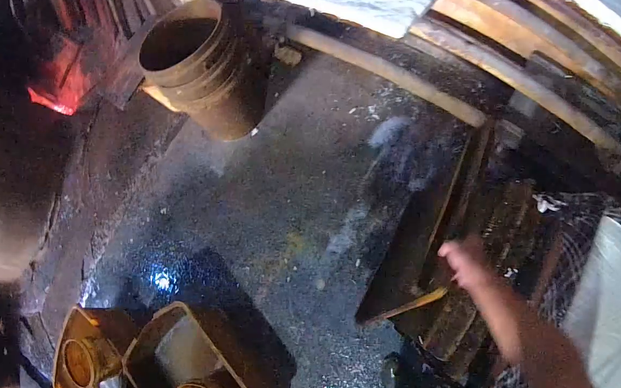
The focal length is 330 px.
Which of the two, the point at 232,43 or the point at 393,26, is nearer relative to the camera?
the point at 393,26

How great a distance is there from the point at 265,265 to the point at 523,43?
4.403 feet

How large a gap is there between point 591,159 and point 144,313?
1.870 metres

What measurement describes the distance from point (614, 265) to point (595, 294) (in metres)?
0.083

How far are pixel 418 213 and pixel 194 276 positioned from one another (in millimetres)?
913

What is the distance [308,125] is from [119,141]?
3.389ft

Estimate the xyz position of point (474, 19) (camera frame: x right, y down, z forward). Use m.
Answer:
(0.607, -0.745, 1.105)

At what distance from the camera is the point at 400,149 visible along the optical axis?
1.266 meters

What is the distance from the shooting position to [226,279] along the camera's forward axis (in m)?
1.265

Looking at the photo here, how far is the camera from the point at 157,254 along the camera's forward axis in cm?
133.6

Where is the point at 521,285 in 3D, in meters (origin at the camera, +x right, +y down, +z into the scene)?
(0.465, 0.197, 0.612)

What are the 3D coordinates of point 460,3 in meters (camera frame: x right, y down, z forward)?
(0.552, -0.822, 1.117)

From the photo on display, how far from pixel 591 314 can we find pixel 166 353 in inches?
53.96

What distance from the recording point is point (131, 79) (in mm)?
1114

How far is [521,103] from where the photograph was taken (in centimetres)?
96.7

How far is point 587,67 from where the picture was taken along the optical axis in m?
0.776

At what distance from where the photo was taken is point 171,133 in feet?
4.851

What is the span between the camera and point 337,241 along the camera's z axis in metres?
1.228

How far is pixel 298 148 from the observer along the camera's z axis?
4.391 feet
